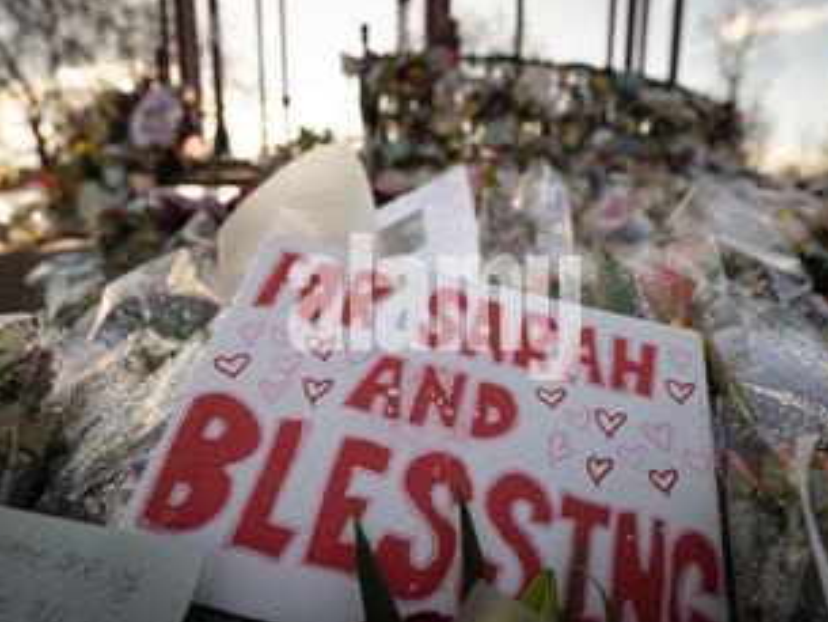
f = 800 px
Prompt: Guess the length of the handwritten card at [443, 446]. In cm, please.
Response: Approximately 28.4 centimetres.

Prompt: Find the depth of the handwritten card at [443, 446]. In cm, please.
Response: Approximately 42.3 centimetres.

